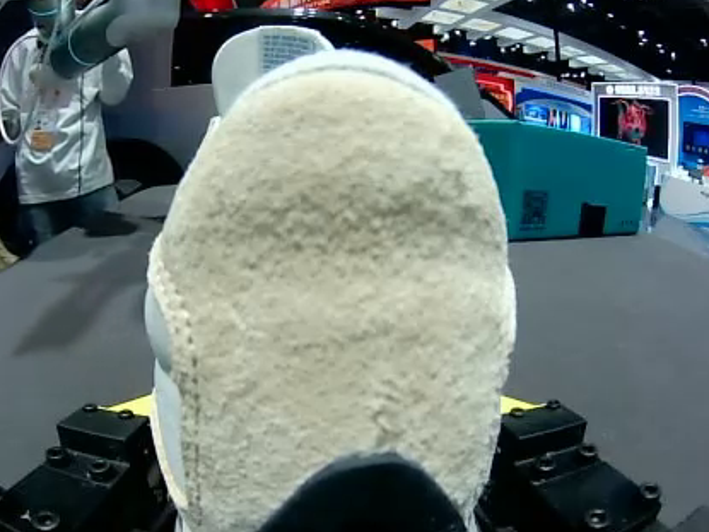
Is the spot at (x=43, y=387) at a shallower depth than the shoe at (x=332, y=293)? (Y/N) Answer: N.
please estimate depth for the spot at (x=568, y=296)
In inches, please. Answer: About 10.3 inches.
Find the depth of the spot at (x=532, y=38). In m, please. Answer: About 5.666 metres.
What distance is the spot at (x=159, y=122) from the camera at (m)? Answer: About 2.138 metres.
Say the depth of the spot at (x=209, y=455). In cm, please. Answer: About 4.9 centimetres.
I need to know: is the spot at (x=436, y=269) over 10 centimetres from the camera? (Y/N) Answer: N.
